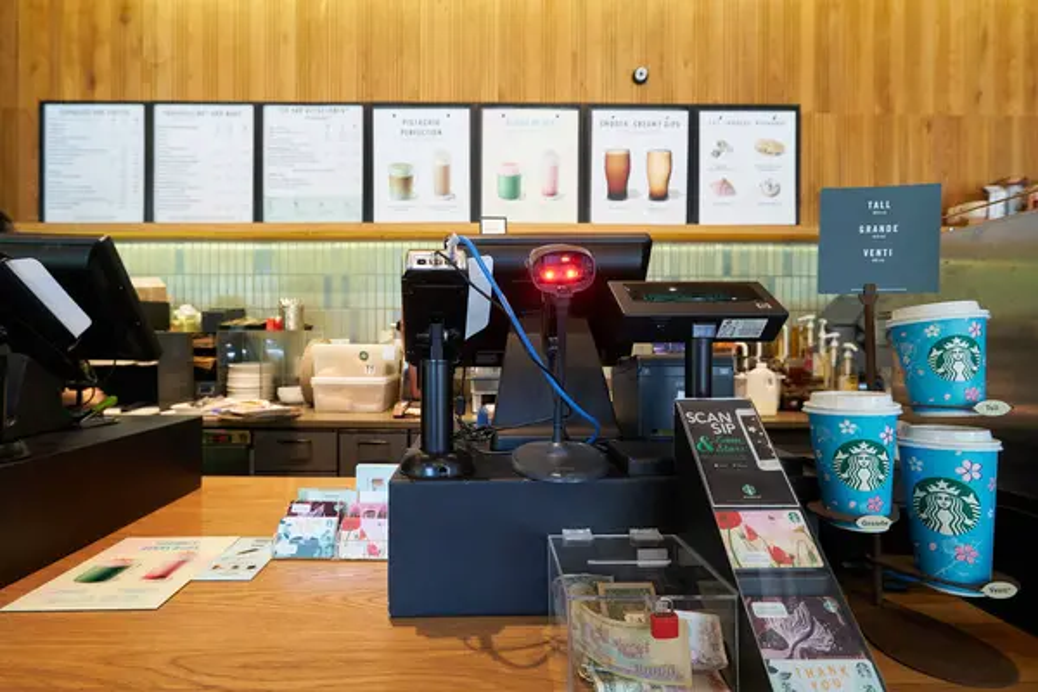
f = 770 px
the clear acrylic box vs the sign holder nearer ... clear acrylic box
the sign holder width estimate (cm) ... 17
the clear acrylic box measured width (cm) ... 16
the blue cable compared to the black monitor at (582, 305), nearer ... blue cable
